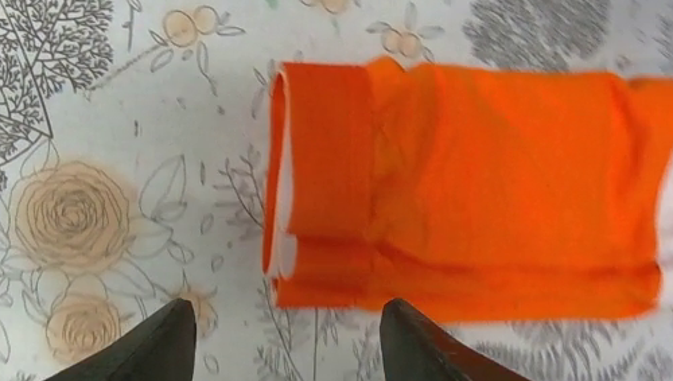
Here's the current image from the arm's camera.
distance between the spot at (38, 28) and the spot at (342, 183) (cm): 12
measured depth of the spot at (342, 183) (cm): 20
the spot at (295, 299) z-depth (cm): 21
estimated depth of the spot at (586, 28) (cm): 28
